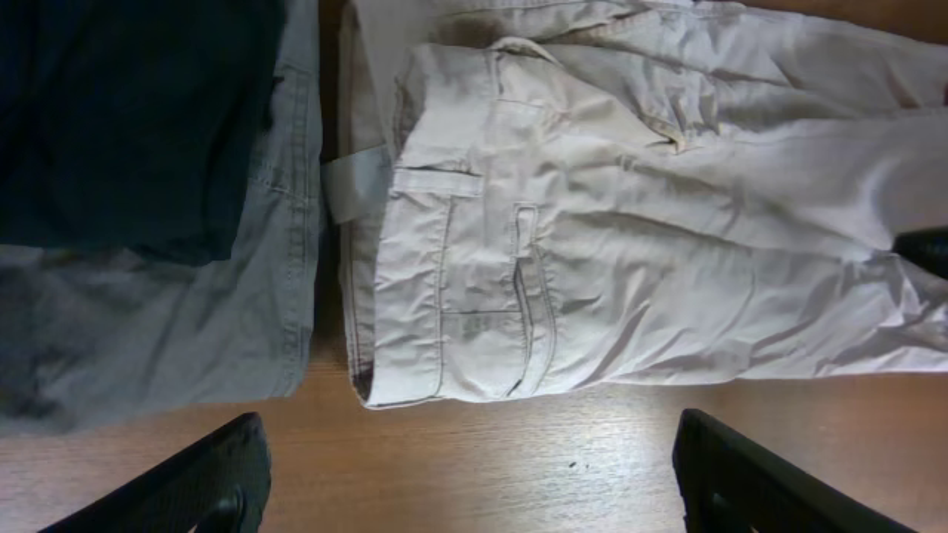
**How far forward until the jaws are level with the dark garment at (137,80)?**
About 5.0in

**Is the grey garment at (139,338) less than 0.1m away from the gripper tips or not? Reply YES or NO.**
NO

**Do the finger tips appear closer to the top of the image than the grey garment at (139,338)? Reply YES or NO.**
NO

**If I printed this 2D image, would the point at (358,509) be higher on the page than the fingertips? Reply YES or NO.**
NO

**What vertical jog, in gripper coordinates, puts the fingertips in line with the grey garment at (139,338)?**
Down: 2.1in

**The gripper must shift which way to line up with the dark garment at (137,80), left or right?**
Left

